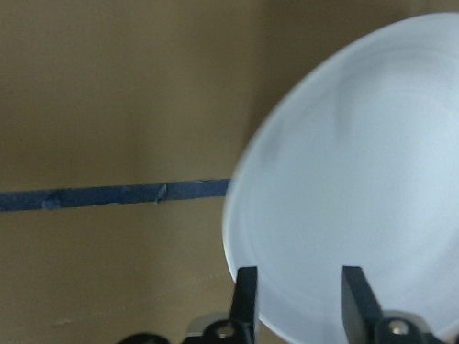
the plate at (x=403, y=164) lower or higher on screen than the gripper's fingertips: Higher.
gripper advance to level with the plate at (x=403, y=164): 91 millimetres.
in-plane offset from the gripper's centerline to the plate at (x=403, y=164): 66 millimetres to the right, 34 millimetres up.
